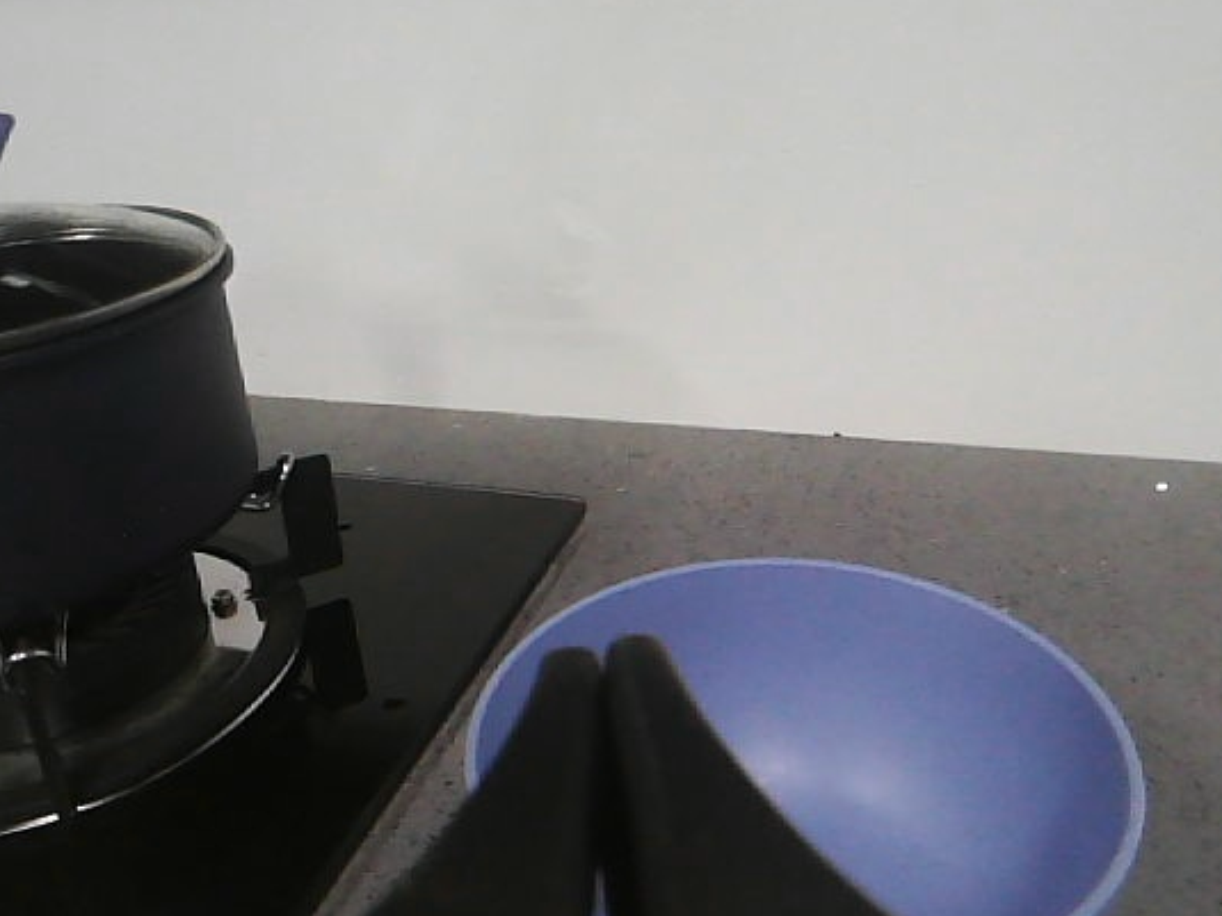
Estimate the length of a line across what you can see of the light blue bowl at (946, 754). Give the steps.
Physical size ≈ 14.8 cm
Edges: (545, 623), (1135, 851)
Size in pixels = √((1135 - 545)² + (851 - 623)²) = 633 px
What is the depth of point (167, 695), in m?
0.378
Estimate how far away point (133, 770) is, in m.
0.349
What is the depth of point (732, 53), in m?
0.522
